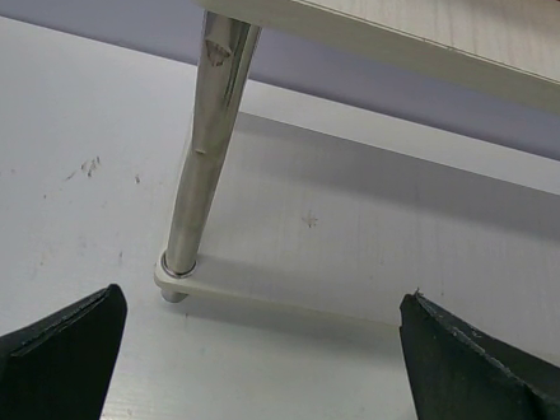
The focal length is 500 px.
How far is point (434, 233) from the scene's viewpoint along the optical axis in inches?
19.90

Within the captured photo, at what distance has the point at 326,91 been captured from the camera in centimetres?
64.1

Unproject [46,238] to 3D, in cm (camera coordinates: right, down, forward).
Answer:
(-22.0, 2.7, 46.7)

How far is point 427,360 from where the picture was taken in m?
0.12

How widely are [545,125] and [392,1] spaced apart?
556 millimetres

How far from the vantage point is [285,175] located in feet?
1.62

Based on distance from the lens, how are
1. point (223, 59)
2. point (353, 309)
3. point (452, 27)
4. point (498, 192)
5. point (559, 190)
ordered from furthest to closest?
point (559, 190)
point (498, 192)
point (353, 309)
point (223, 59)
point (452, 27)

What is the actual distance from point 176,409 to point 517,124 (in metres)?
0.55

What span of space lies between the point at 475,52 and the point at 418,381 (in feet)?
0.42

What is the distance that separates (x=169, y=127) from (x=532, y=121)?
46.1cm

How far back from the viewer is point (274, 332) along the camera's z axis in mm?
478

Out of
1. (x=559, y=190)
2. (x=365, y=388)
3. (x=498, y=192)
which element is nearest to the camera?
(x=365, y=388)

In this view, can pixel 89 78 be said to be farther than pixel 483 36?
Yes

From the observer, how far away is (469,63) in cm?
19.5

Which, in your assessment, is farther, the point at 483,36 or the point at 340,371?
the point at 340,371

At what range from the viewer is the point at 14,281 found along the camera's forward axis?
441 millimetres

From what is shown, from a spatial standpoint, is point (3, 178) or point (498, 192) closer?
point (3, 178)

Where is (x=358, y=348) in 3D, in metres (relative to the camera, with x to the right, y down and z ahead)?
(0.079, 0.139, 0.492)

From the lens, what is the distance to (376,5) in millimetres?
190

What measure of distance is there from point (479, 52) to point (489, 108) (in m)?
0.49

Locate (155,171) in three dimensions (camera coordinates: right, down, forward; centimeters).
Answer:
(-13.2, -4.0, 53.3)

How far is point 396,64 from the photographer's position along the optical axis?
0.20 meters
